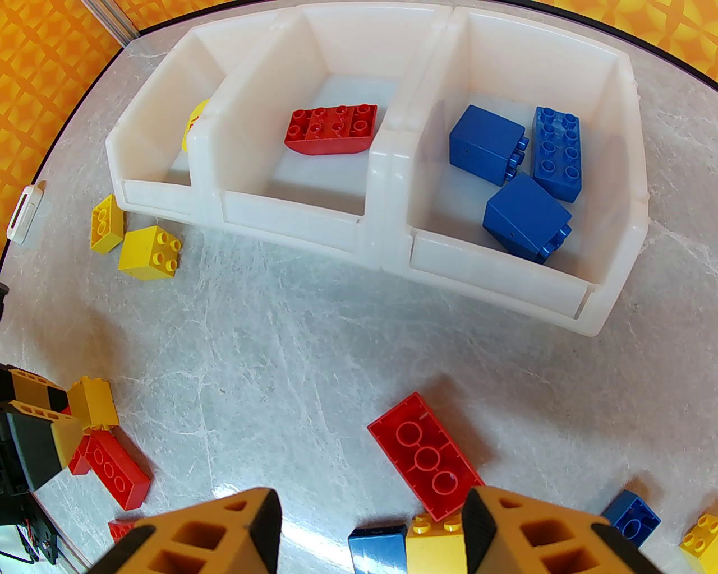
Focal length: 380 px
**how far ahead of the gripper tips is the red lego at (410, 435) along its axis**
~76 mm

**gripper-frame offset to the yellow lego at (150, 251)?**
left by 155 mm, up by 12 mm, forward by 173 mm

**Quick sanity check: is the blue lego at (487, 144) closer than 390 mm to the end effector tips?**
yep

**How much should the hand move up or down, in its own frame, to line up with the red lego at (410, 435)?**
down by 57 mm

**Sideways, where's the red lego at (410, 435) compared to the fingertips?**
right by 22 mm

